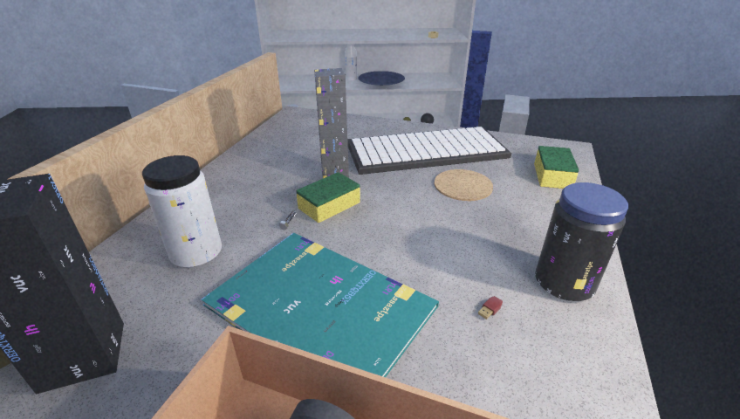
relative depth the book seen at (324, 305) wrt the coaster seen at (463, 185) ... -0.236 m.
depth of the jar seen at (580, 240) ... 0.457 m.
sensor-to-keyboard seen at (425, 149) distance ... 0.821 m.
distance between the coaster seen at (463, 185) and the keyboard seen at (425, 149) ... 0.131 m.
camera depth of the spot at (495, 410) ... 0.397 m.
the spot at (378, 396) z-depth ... 0.351 m.
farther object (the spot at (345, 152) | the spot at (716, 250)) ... The spot at (716, 250).
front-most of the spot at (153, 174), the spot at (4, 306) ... The spot at (4, 306).
